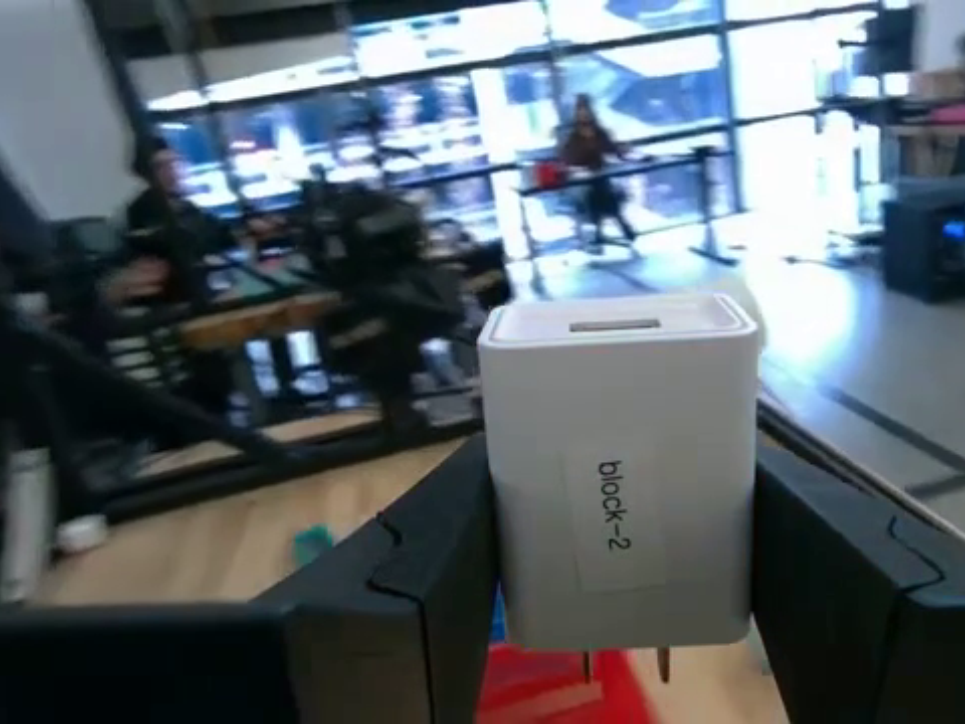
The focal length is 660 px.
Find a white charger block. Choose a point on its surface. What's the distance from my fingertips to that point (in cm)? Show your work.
Where the fingertips would meet: at (628, 467), depth ≈ 10.9 cm
White charger block: at (620, 375), depth ≈ 8.5 cm
Forward = object depth - fingertip depth = 8.5 - 10.9 = -2.4 cm
Right of the fingertips ≈ -0.3 cm
Down from the fingertips ≈ -1.6 cm
Total distance = sqrt(forward^2 + right^2 + down^2) = sqrt((-2.4)^2 + (-0.3)^2 + (-1.6)^2) = 2.9 cm
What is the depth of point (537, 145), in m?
4.199
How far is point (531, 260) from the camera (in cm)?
435.0
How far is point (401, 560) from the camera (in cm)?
6.6
